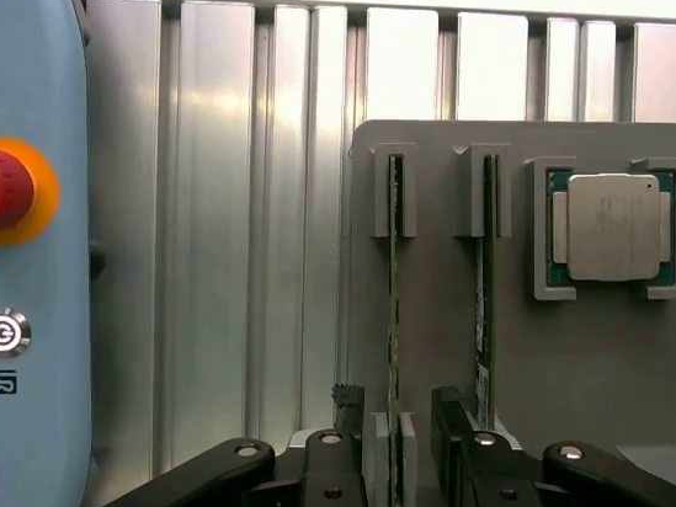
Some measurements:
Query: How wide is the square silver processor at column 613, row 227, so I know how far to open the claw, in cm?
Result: Somewhere near 3.9 centimetres.
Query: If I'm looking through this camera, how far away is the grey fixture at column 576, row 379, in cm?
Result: Somewhere near 20.8 centimetres.
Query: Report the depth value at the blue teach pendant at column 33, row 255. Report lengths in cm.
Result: I'd estimate 16.9 centimetres.
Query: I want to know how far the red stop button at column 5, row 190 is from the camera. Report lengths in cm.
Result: Close to 15.1 centimetres.
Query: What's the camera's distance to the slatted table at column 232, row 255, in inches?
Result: Roughly 8.3 inches from the viewpoint.
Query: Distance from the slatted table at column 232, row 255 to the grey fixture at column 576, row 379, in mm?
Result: It comes to 158 millimetres.
